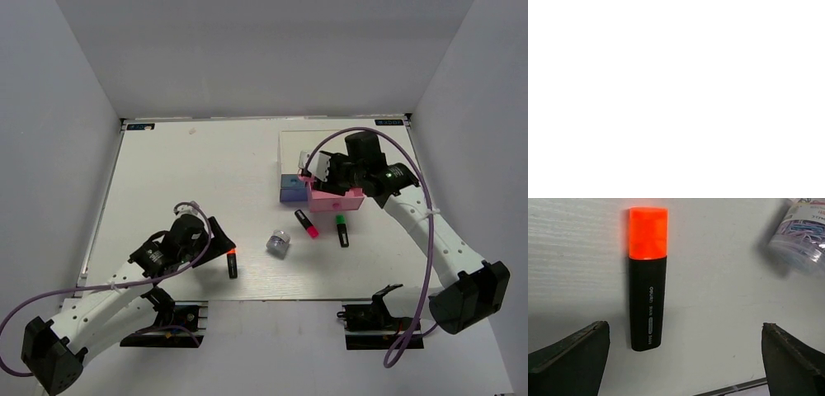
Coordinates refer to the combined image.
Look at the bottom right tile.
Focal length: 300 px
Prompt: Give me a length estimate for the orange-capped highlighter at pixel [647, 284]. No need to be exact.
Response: about 105 millimetres

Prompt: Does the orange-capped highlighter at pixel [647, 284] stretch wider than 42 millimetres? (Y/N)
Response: N

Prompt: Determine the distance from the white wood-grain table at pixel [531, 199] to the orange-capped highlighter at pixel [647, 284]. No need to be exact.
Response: about 86 millimetres

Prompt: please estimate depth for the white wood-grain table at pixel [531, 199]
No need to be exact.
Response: about 169 millimetres

